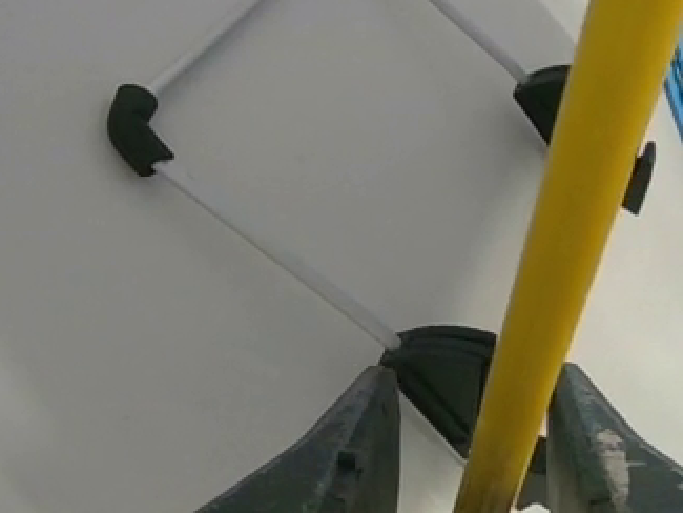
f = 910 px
How much farther into the scene does the spot at pixel (213, 223) lie than the spot at pixel (562, 390)?
14.3 cm
Distance, the spot at pixel (213, 223) to the spot at pixel (564, 402)?
16.3 cm
For this image, determine the depth of the spot at pixel (55, 436).
21.3 cm
Which is closer to the camera if you compare the spot at pixel (564, 402) and the spot at pixel (228, 390)?
the spot at pixel (564, 402)
what depth is the spot at pixel (59, 505) at
20.7 cm
Taking depth into account, what's the distance between the spot at pixel (335, 173) and the spot at pixel (59, 505)?
13.6 cm
How far is the spot at pixel (335, 173) from where the picture was taken?
29.9 cm
how far the spot at pixel (562, 390) from the spot at pixel (228, 390)
13.8 cm
